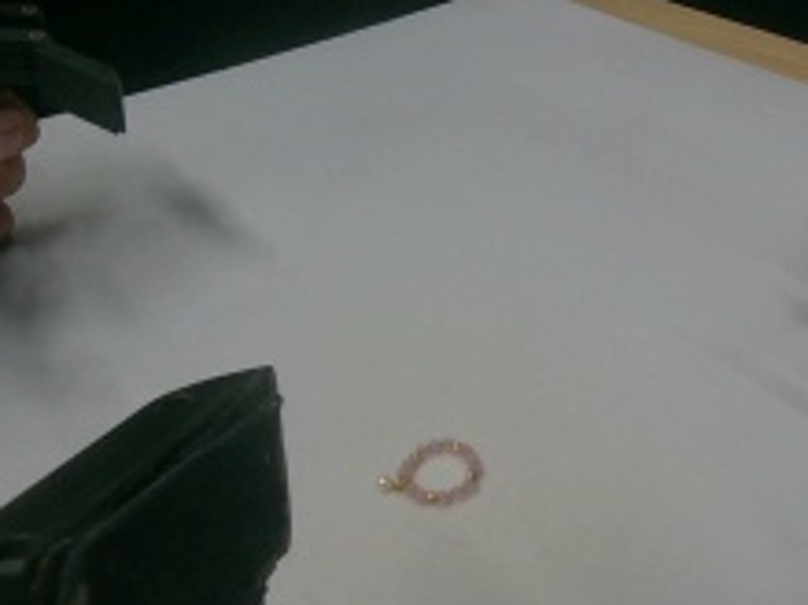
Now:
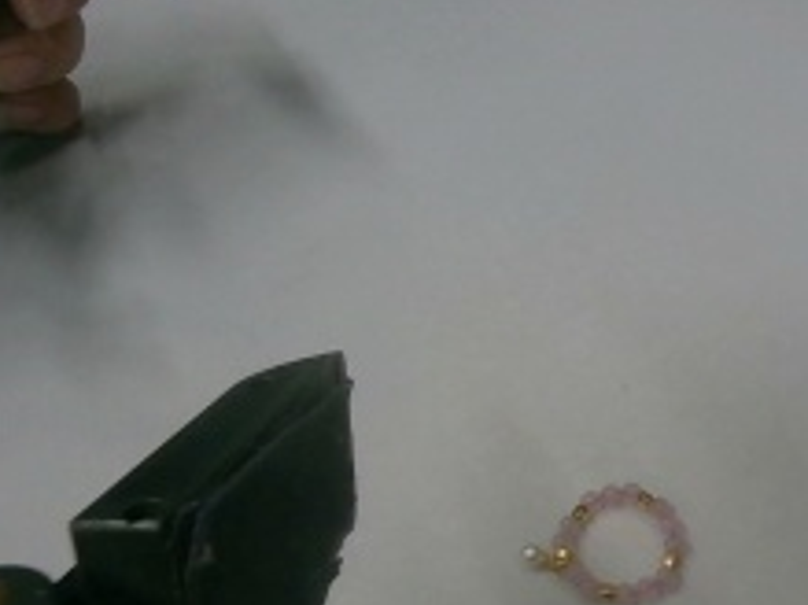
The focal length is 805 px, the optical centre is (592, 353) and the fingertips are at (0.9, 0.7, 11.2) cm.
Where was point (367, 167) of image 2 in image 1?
[256, 258]
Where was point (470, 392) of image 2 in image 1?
[338, 393]
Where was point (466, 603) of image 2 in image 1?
[341, 516]
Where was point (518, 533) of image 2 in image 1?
[375, 470]
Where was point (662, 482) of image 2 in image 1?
[469, 436]
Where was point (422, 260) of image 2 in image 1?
[299, 315]
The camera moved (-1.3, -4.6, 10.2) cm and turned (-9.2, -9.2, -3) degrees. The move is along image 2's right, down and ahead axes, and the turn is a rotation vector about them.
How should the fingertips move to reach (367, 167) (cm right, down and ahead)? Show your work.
Match in image 1: (256, 258)
Lens distortion: small
With the camera's turn undone = (256, 258) rotated by (9.2, 9.2, 3) degrees = (400, 118)
Parallax in y = 118 − 167 = -49 px
Pixels from centre = 118 − 353 = -235 px
Depth = (focal length × move down − pixels from centre × move ahead) / parallax = (805 × (-4.6) − (-235) × 10.2) / (-49) = (-3703 − (-2397)) / (-49) = -1306 / (-49) = 26.7 cm
Right of the camera = (x − centre x) × depth / focal length = (367 − 592) × 26.7 / 805 = -7.5 cm
Down from the camera = (y − centre y) × depth / focal length = (167 − 353) × 26.7 / 805 = -6.2 cm
From the fingertips = (right, down, depth) − fingertips = (-7.5, -6.2, 26.7) − (0.9, 0.7, 11.2) = (-8.4, -6.9, 15.5) cm
If I closed now, would that point be between the fingertips? no
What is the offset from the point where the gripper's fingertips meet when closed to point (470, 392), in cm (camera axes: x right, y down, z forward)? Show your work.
Match in image 1: (338, 393)
Lens distortion: small
With the camera's turn undone = (338, 393) rotated by (9.2, 9.2, 3) degrees = (475, 254)
Parallax in y = 254 − 392 = -138 px
Pixels from centre = 254 − 353 = -99 px
Depth = (focal length × move down − pixels from centre × move ahead) / parallax = (805 × (-4.6) − (-99) × 10.2) / (-138) = (-3703 − (-1009.8)) / (-138) = -2693.2 / (-138) = 19.5 cm
Right of the camera = (x − centre x) × depth / focal length = (470 − 592) × 19.5 / 805 = -3.0 cm
Down from the camera = (y − centre y) × depth / focal length = (392 − 353) × 19.5 / 805 = 0.9 cm
From the fingertips = (right, down, depth) − fingertips = (-3.0, 0.9, 19.5) − (0.9, 0.7, 11.2) = (-3.9, 0.2, 8.3) cm
If I closed now, would that point be between the fingertips? no
